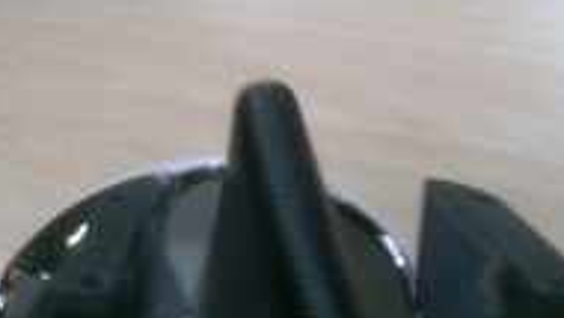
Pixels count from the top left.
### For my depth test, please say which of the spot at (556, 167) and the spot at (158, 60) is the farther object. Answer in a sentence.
Comparing how far the spot at (556, 167) and the spot at (158, 60) are from the camera, the farther is the spot at (158, 60).

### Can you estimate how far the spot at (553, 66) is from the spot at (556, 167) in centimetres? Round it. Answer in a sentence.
The estimated distance from the spot at (553, 66) to the spot at (556, 167) is 6 cm.

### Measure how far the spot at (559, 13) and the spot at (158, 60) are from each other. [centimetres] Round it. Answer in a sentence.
The distance from the spot at (559, 13) to the spot at (158, 60) is 22 cm.

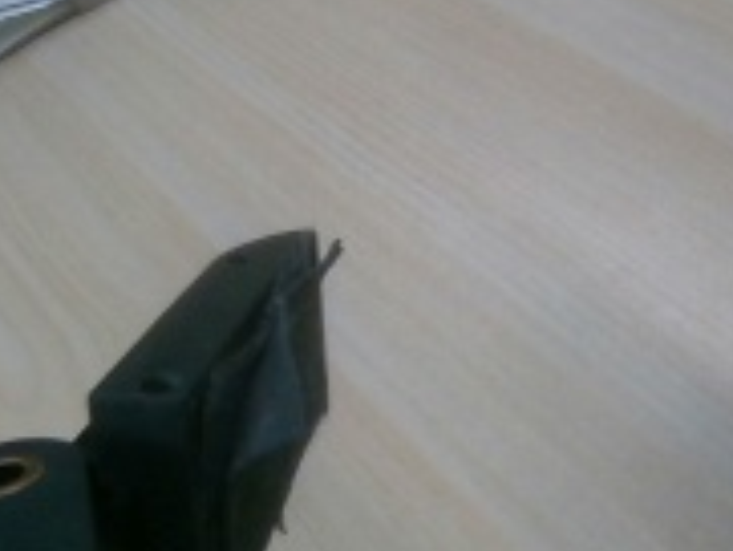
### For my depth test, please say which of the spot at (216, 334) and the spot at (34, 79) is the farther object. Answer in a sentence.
Comparing how far the spot at (216, 334) and the spot at (34, 79) are from the camera, the farther is the spot at (34, 79).

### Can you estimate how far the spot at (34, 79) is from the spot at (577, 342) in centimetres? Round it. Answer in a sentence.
The estimated distance from the spot at (34, 79) to the spot at (577, 342) is 17 cm.

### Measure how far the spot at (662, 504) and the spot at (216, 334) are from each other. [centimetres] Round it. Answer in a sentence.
The distance from the spot at (662, 504) to the spot at (216, 334) is 9 cm.

